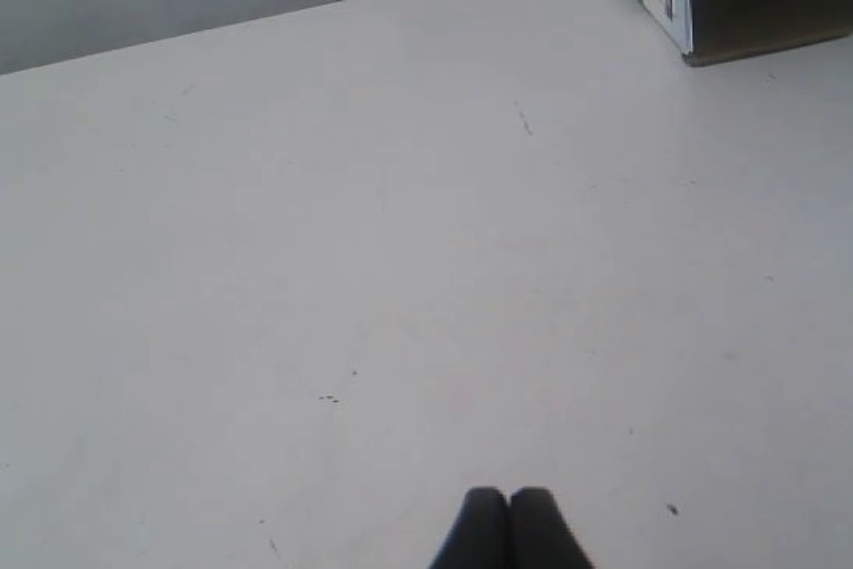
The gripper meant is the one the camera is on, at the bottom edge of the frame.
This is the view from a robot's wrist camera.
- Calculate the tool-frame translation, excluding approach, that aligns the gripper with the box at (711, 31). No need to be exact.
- right by 5 inches, up by 3 inches
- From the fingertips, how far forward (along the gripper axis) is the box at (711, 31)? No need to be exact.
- ~15 inches
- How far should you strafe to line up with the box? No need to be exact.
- right by 5 inches
